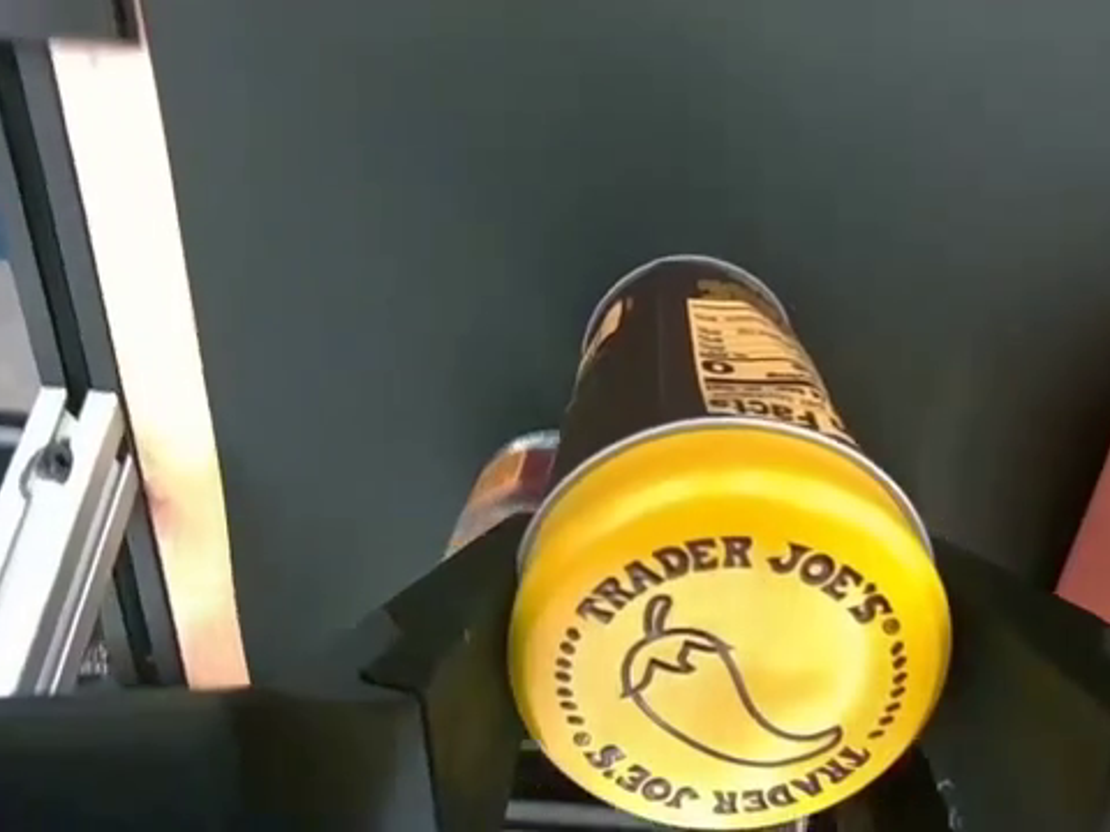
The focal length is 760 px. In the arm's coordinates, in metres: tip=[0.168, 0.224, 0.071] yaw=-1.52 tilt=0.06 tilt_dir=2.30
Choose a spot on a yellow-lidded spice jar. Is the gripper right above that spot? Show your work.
Yellow-lidded spice jar: at (711, 498)
Where the gripper would land: (729, 546)
Gap right in the picture ≈ -0.004 m
Gap up in the picture ≈ 0.024 m
Picture right, in the arm's axes = (cos(yaw), sin(yaw)) = (cos(-1.52), sin(-1.52)) = (0.051, -0.999)
Picture up, in the arm's axes = (-sin(yaw), cos(yaw)) = (0.999, 0.051)
Move = gap right × picture right + gap up × picture up = -0.004 × (0.051, -0.999) + 0.024 × (0.999, 0.051) = (0.024, 0.005) m
New position = tip + move = (0.168, 0.224) + (0.024, 0.005) = (0.192, 0.229) m
Distance to move = √(0.024² + 0.005²) = 0.025 m
Lined up (within 0.02 m)? 0.025 ≥ 0.02, so no
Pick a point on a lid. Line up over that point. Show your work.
Lid: at (722, 615)
Where the gripper would land: (729, 546)
Gap right in the picture ≈ -0.002 m
Gap up in the picture ≈ 0.011 m (as if seen from straight overhead; perspective puts the point's pixel below the landing spot)
Picture right, in the arm's axes = (cos(yaw), sin(yaw)) = (cos(-1.52), sin(-1.52)) = (0.051, -0.999)
Picture up, in the arm's axes = (-sin(yaw), cos(yaw)) = (0.999, 0.051)
Move = gap right × picture right + gap up × picture up = -0.002 × (0.051, -0.999) + 0.011 × (0.999, 0.051) = (0.011, 0.003) m
New position = tip + move = (0.168, 0.224) + (0.011, 0.003) = (0.179, 0.227) m
Distance to move = √(0.011² + 0.003²) = 0.011 m
Already lined up (within 0.02 m)? 0.011 < 0.02, so yes
